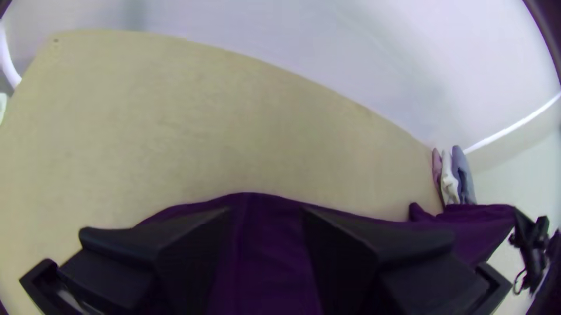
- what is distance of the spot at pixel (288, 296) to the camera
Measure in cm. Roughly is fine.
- About 17 cm.
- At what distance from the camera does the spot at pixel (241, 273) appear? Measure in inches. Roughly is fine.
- 6 in from the camera.
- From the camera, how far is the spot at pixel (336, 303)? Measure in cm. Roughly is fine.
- Its depth is about 6 cm.
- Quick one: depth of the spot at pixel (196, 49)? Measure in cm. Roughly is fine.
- Looks like 23 cm.
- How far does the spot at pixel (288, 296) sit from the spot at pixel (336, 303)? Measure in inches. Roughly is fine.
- About 5 in apart.
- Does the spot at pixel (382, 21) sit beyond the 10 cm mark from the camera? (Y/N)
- Y.
